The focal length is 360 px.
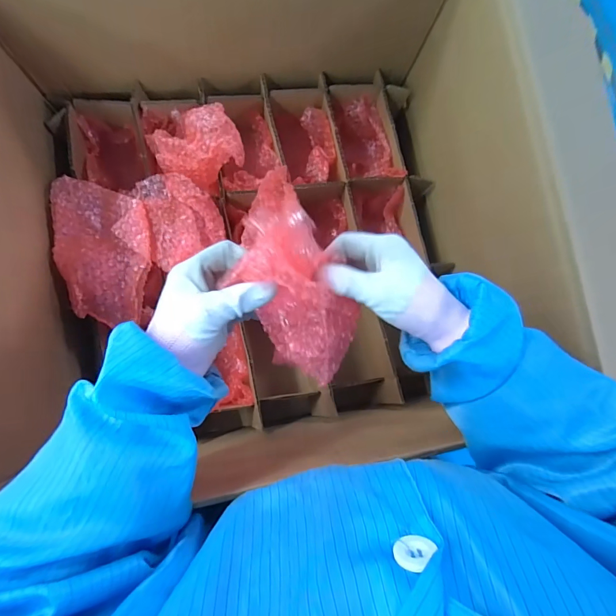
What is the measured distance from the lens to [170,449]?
24.6 centimetres

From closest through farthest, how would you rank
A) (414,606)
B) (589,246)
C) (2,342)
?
1. (414,606)
2. (2,342)
3. (589,246)

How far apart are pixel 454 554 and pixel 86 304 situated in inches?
18.30

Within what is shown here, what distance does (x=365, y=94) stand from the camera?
0.566 m

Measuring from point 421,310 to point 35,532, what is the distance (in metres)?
0.288

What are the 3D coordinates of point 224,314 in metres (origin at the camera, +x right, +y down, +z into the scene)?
(-0.058, 0.004, 0.250)

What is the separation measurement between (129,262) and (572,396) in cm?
48.2

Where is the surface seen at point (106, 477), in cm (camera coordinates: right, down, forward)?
(-12.8, 10.8, 22.8)

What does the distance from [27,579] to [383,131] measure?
63.3cm

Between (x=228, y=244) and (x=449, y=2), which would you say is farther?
(x=449, y=2)

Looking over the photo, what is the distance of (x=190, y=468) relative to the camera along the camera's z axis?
25.7 centimetres

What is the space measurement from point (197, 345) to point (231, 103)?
0.496 m

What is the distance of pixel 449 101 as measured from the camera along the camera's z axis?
18.97 inches

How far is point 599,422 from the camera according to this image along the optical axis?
0.245 meters

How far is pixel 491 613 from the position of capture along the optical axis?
145 mm

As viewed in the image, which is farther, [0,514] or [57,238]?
[57,238]

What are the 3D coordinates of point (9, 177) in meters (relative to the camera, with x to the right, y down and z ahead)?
(-0.339, -0.148, 0.408)

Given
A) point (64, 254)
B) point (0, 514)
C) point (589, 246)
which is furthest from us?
point (589, 246)

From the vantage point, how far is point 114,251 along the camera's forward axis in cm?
45.5

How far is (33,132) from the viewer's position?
47.3cm

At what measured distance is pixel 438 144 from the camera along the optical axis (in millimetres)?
526

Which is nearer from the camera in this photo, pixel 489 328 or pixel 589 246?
pixel 489 328
